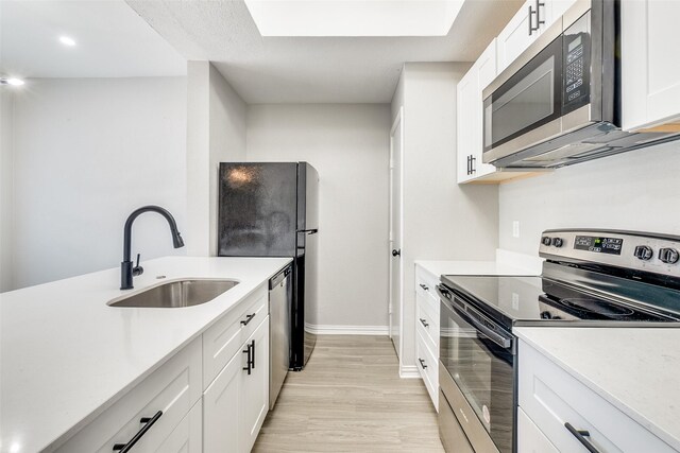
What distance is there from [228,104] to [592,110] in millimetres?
2731

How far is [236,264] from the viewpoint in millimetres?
2158

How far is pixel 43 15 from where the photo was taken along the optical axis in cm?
233

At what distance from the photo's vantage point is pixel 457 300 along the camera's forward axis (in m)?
1.39

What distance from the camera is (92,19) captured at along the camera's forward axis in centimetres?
236

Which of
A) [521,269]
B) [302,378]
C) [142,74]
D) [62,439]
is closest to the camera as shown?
[62,439]

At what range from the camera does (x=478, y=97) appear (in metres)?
2.01

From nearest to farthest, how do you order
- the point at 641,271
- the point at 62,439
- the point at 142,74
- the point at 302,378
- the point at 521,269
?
1. the point at 62,439
2. the point at 641,271
3. the point at 521,269
4. the point at 302,378
5. the point at 142,74

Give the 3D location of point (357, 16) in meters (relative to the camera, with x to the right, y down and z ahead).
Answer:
(0.12, -1.40, 2.10)

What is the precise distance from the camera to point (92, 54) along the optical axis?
2857 millimetres

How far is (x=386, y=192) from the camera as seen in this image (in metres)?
3.37

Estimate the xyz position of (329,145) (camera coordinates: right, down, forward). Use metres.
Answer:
(-0.11, -0.86, 3.36)

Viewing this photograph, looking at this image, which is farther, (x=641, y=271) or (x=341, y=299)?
(x=341, y=299)

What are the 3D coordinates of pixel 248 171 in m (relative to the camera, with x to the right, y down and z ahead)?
(-0.75, -0.45, 2.56)

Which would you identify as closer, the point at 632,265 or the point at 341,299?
the point at 632,265

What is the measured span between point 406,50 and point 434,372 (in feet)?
7.11

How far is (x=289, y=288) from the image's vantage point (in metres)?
2.36

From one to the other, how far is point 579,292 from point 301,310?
1.83 meters

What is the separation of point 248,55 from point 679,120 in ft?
8.00

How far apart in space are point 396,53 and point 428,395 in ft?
8.06

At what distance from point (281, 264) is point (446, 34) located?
189 centimetres

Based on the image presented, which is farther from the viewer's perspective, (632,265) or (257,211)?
(257,211)

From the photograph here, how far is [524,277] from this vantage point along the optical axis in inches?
64.4
